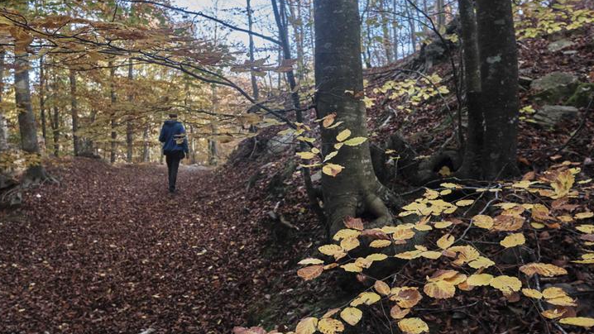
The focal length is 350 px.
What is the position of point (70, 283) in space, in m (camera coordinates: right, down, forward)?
(-3.35, 1.72, 4.91)

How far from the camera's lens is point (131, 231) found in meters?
6.55

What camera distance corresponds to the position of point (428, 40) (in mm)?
6378

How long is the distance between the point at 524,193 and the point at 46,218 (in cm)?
813

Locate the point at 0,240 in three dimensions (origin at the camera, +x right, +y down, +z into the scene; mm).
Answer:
(-5512, 1375, 6095)

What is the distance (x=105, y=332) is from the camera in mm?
3860

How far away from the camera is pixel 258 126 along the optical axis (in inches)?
111

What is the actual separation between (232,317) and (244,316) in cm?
17

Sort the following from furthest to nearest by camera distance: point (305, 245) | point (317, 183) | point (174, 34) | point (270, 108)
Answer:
point (317, 183) → point (305, 245) → point (270, 108) → point (174, 34)

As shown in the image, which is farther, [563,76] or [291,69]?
[563,76]

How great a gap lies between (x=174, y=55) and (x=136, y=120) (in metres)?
0.95

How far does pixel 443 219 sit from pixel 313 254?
1.42m

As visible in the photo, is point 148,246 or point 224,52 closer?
point 224,52

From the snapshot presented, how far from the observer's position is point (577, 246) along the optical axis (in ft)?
7.87

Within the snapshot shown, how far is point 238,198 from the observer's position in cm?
729

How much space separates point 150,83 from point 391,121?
25.3ft

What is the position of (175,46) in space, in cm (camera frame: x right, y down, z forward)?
(-85, -84, 238)

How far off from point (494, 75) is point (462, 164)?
0.86 m

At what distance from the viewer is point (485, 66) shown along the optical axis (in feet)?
10.3

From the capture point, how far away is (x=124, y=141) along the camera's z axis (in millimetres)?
15342

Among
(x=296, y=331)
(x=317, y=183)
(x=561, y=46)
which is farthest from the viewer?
(x=561, y=46)

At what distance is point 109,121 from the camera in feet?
8.91

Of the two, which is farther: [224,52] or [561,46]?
[561,46]
